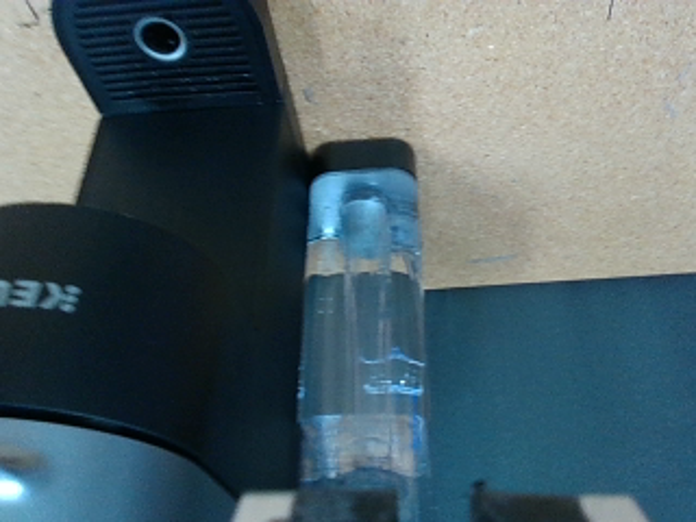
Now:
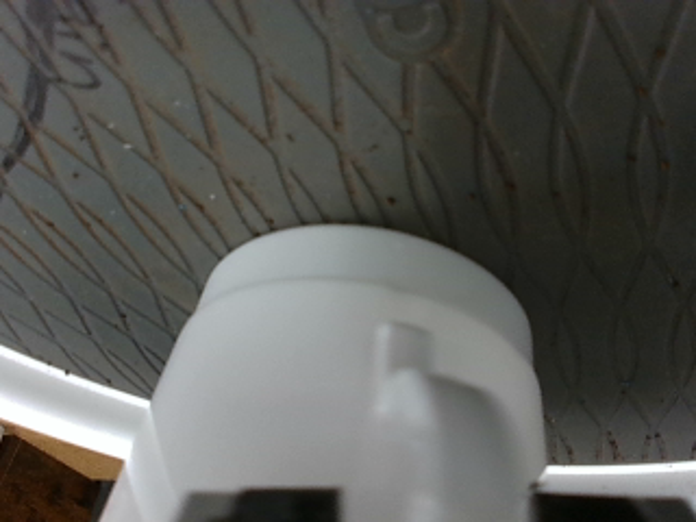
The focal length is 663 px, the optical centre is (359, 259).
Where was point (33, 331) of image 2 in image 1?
out of view
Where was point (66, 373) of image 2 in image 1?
out of view
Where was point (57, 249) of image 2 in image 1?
out of view
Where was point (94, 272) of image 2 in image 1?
out of view
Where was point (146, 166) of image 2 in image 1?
out of view
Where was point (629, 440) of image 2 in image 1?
out of view
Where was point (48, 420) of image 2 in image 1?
out of view
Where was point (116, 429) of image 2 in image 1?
out of view
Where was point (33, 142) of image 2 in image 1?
out of view
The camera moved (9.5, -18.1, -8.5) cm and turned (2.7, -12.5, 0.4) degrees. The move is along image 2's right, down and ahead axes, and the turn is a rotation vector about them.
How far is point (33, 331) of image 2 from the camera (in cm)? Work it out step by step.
Same point in image 1: out of view, so can't triangulate
Estimated depth ≈ 15.0 cm
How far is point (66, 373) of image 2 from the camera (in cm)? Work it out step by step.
Same point in image 1: out of view, so can't triangulate
Estimated depth ≈ 16.3 cm
